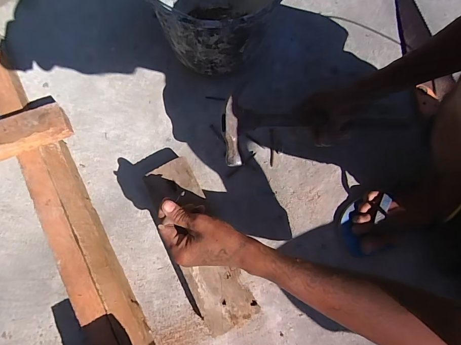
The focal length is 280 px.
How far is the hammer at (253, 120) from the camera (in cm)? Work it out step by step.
Edge pixels: (226, 99), (406, 125)
Real span across the view: about 29.1 cm
Span in pixels = sqrt((406 - 226)^2 + (125 - 99)^2) = 182 px
Distance from the camera = focal length * real span / span in pixels = 280 * 29.1 / 182 = 44.8 cm
